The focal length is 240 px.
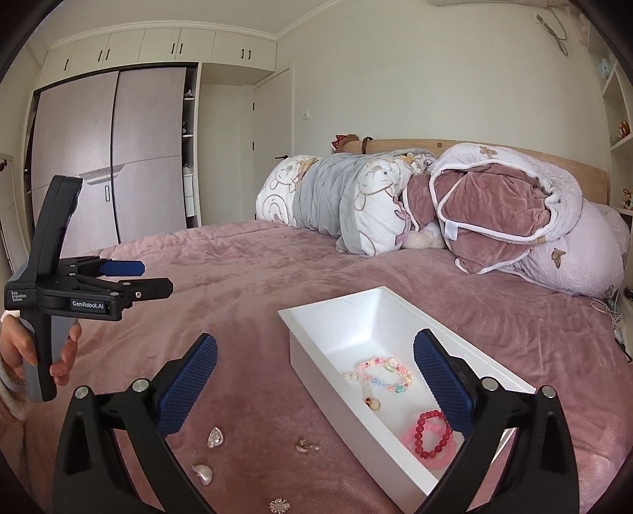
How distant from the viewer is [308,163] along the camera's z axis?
1278 millimetres

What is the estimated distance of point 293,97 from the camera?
6.607ft

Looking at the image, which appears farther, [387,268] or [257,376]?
[387,268]

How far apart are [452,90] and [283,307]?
4.909 feet

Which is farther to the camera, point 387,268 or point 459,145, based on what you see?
point 459,145

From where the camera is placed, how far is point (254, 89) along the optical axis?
250.3 centimetres

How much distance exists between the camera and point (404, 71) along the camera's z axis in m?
1.160

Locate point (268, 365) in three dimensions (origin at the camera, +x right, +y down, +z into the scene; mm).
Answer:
(-69, 147, 323)

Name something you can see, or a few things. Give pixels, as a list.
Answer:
- pastel bead bracelet (386,376)
- red bead bracelet (431,435)

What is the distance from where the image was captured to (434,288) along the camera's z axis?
57.2 centimetres

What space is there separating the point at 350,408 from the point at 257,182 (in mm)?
2990

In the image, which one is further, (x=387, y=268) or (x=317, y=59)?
(x=317, y=59)

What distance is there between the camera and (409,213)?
0.835 metres

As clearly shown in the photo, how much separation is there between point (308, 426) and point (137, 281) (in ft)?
0.799

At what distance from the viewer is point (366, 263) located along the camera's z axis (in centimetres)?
64.0

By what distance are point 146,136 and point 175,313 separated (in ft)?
6.874

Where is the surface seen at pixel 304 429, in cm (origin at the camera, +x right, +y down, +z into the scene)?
(-1.4, 19.9, 24.2)

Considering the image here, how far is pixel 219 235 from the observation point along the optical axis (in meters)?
1.071
